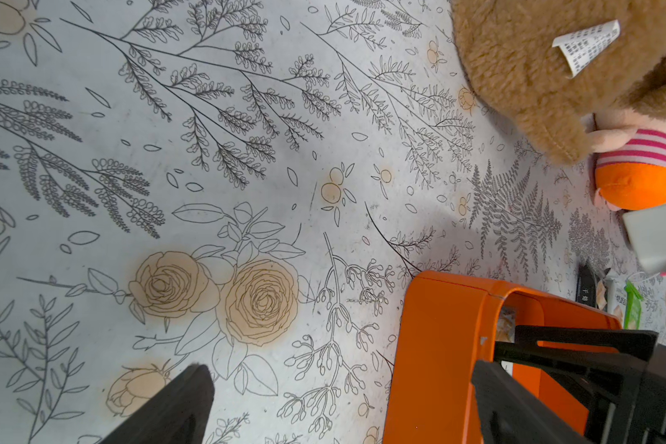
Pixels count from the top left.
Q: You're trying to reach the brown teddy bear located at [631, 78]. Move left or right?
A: right
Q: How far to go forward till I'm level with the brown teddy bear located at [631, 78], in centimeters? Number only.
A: 12.3
